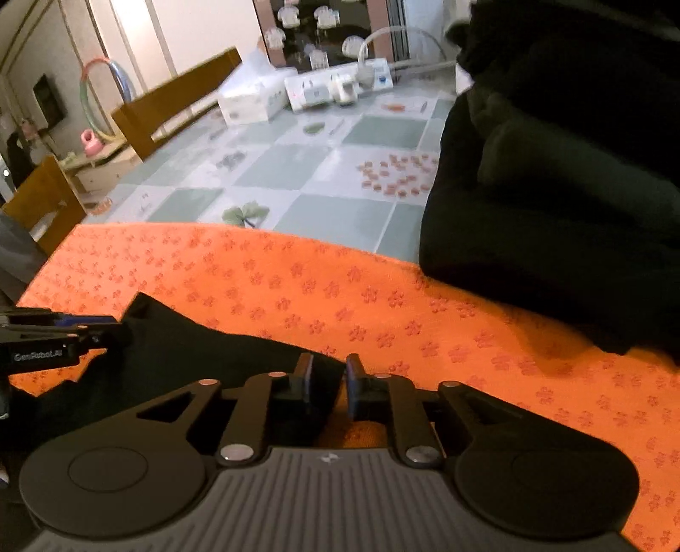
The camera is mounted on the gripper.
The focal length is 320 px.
Query: Depth of pixel 482,327 from the viewer? Answer in millimeters. Answer in a sentence.
Result: Pixel 482,327 sits 173mm from the camera.
Query: What's the depth to pixel 574,473? Answer in millimeters. Answer in a sentence.
Result: The camera sees pixel 574,473 at a depth of 40mm.
Query: I'm trying to figure out if pixel 298,381 or pixel 469,330 is closer to the camera. Which? Answer in a sentence.
Result: Measured from the camera, the closer of pixel 298,381 and pixel 469,330 is pixel 298,381.
Query: How far is pixel 298,381 to pixel 469,330? Answer in millimeters. Answer in a sentence.
Result: A straight line from pixel 298,381 to pixel 469,330 would be 121mm long.
Query: I want the one farther from the camera, pixel 546,434 or pixel 337,325. Answer in a sentence.
Result: Looking at pixel 546,434 and pixel 337,325, the one further back is pixel 337,325.
